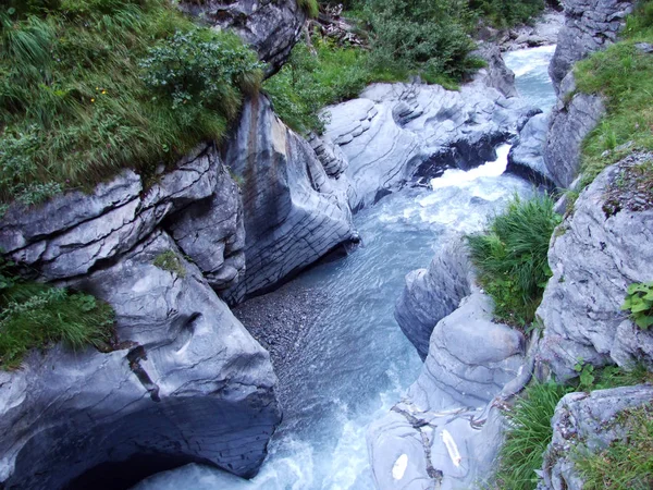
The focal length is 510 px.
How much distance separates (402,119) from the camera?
50.2ft

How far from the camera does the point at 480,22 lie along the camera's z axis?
2452 centimetres

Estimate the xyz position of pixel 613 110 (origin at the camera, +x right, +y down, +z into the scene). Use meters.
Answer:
(5.68, -2.66, 10.11)

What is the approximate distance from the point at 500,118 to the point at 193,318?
13.0 m

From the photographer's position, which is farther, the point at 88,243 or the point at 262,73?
the point at 262,73

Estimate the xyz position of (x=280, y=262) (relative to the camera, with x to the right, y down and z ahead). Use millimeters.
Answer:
(-922, 358, 10180)

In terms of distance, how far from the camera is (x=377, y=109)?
14641 mm

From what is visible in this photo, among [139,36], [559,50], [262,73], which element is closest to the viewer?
[139,36]

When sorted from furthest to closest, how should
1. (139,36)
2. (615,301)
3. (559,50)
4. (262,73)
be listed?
(559,50), (262,73), (139,36), (615,301)

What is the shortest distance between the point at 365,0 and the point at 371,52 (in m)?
4.03

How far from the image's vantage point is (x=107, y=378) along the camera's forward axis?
6.00 metres

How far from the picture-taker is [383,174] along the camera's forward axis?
13.7 meters

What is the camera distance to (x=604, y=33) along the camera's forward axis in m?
14.6

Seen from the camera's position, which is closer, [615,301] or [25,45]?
[615,301]

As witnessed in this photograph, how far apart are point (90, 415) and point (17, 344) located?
1.22 m

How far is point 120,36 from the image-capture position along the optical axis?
6.81m

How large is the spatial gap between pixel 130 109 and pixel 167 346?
3.04 metres

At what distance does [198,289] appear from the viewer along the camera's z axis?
21.9 ft

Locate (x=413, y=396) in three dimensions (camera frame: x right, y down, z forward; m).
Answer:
(1.11, 1.96, 6.57)

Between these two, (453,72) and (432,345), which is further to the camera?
(453,72)

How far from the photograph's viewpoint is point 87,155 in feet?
19.7

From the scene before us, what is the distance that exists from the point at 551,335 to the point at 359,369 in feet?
12.8

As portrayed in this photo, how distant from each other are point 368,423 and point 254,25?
643cm
